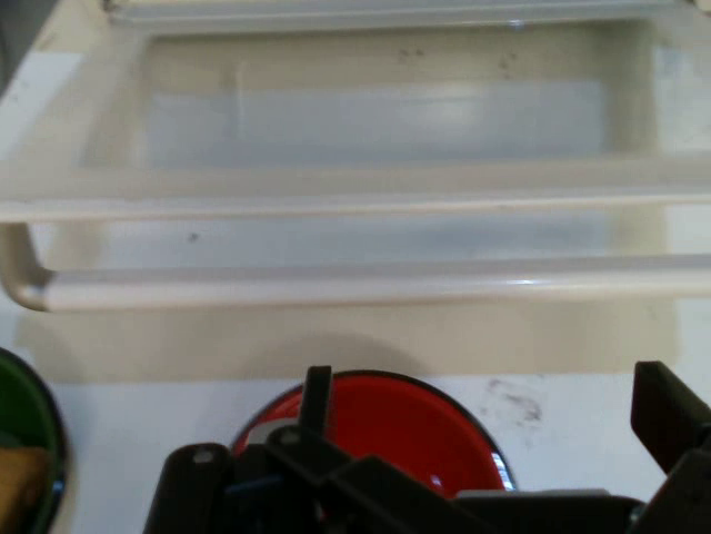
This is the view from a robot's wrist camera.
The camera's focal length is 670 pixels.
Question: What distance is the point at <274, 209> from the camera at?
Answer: approx. 27.7 cm

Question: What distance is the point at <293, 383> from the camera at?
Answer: approx. 42.4 cm

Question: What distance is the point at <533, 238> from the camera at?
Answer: approx. 44.6 cm

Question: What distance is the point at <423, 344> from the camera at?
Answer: approx. 43.3 cm

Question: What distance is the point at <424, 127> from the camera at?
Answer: approx. 46.7 cm

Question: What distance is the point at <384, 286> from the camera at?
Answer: approx. 30.6 cm

